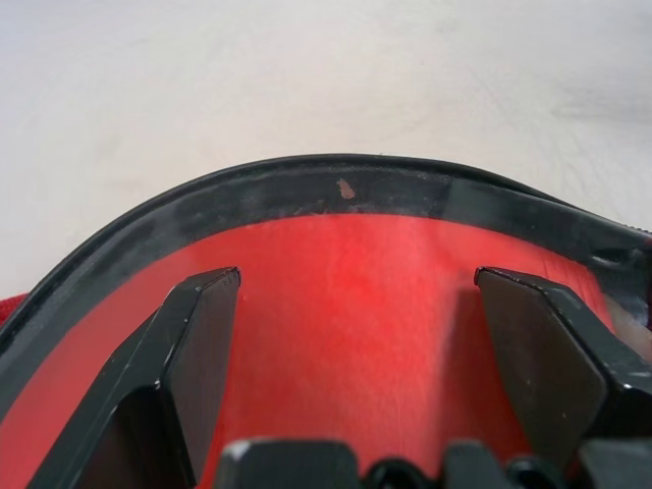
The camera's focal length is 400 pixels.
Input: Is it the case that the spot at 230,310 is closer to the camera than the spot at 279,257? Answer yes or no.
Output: Yes
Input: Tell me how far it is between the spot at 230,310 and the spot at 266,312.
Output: 0.5 inches
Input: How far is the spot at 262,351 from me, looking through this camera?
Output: 4.0 inches
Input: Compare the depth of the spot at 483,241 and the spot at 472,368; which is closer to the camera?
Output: The spot at 472,368
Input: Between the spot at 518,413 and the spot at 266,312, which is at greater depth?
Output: The spot at 266,312
